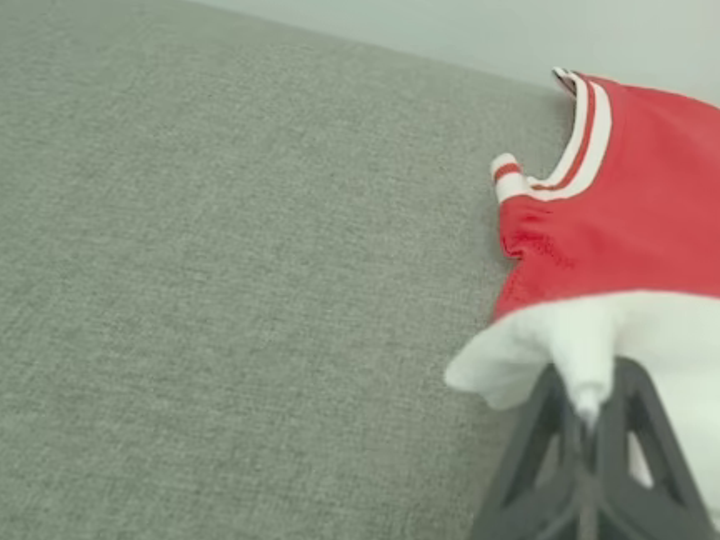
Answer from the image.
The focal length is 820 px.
- Depth to pixel (569, 65), please. Measure in millimeters.
- 515 mm
- Pixel (270, 454) and pixel (359, 327): which is further from the camera?
- pixel (359, 327)
- Guess how far pixel (394, 519) is from the lens. Measure in millimeters.
- 170 mm
- From the camera, how far is pixel (19, 54) in millimeters?
- 330 mm
- Tell which is farther away: pixel (709, 52) or pixel (454, 510).
- pixel (709, 52)
